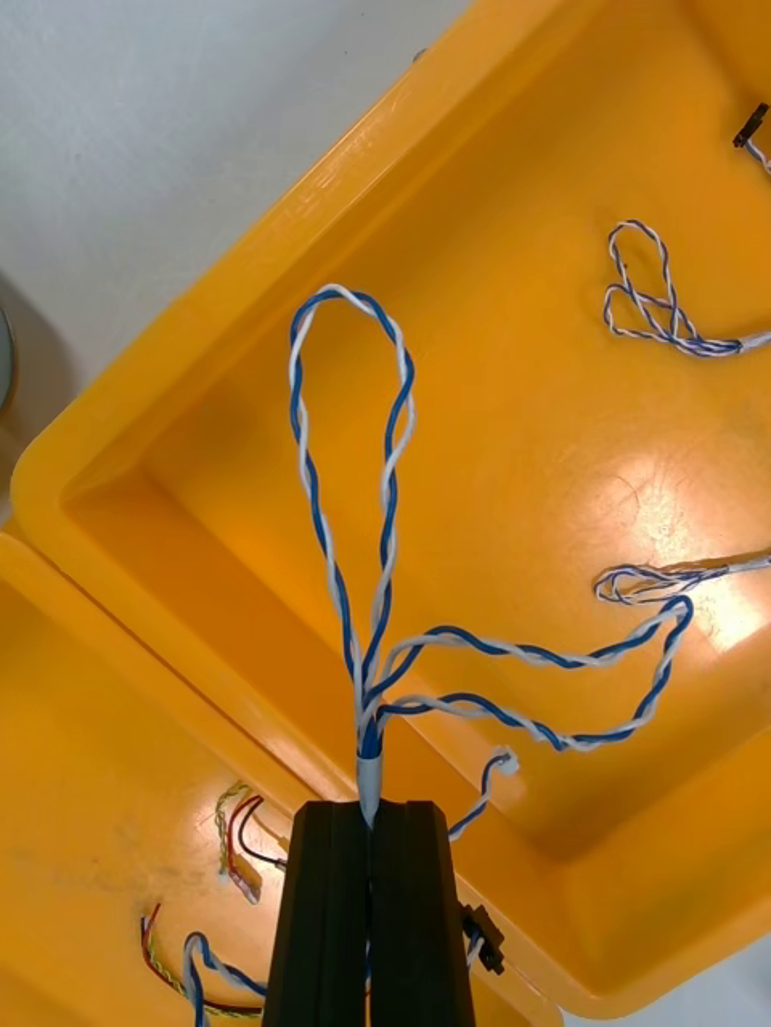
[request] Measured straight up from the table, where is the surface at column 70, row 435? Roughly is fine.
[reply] ~7 cm.
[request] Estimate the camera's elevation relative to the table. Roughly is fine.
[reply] ~26 cm.
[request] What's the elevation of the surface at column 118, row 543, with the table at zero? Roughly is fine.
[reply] ~6 cm.
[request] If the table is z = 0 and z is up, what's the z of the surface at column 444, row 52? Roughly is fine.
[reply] ~7 cm.
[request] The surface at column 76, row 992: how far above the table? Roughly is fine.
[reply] ~0 cm.
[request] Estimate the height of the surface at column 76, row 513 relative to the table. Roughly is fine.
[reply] ~6 cm.
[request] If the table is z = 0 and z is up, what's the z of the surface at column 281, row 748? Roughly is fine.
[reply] ~7 cm.
